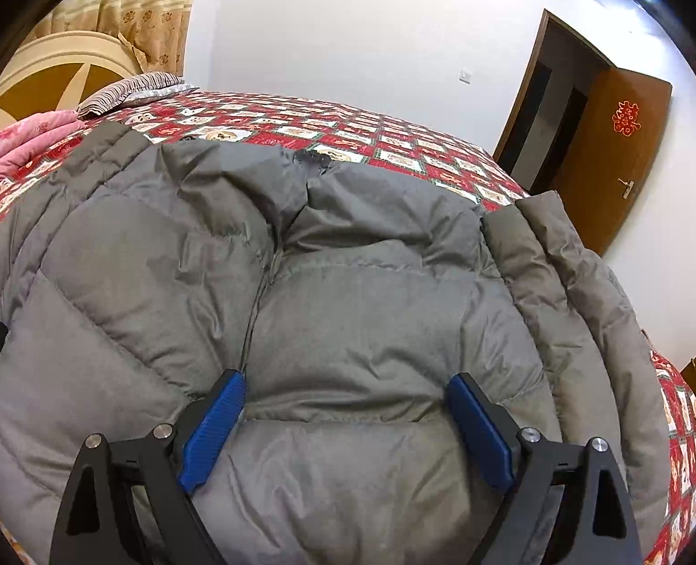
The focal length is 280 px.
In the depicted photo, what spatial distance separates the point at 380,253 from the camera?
154 millimetres

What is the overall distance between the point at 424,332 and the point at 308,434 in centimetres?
6.7

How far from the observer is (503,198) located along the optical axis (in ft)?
1.58

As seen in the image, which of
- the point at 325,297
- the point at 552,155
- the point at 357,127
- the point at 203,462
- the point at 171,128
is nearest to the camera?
the point at 203,462

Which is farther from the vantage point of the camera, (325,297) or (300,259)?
(300,259)

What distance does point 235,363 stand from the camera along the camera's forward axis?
4.26 inches

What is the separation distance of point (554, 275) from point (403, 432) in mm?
142

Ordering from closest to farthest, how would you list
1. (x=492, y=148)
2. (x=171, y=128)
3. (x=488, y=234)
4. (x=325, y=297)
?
(x=325, y=297), (x=488, y=234), (x=171, y=128), (x=492, y=148)

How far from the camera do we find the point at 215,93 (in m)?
1.04

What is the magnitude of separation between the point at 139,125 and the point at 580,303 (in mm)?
824

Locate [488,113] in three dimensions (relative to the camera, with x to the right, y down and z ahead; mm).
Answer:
(1113, -1369, 1704)

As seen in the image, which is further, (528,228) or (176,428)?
(528,228)

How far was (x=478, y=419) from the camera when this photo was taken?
0.255 ft

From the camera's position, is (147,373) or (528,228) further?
(528,228)

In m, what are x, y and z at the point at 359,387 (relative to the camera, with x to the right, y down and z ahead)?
(0.004, 0.041, 0.102)

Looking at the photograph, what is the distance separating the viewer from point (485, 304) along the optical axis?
0.469ft

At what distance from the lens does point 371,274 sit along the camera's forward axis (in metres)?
0.14

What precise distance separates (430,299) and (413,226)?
5.1 cm

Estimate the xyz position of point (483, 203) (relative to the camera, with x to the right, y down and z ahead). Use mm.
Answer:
(226, -134, 410)

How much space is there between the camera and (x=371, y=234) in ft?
0.52

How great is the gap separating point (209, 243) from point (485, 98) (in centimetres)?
237.5

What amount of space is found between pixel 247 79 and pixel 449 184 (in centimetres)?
226.3

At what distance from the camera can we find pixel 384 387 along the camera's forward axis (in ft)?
0.34
